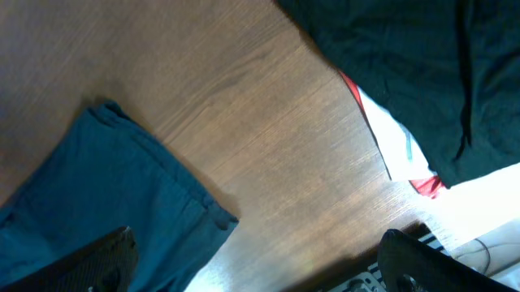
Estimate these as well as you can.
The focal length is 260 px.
end effector line-up move for the black garment near (426, 53): Right: 0.186 metres / up: 0.044 metres
the black garment near (426, 53) forward distance from tips along the approach axis: 0.236 metres
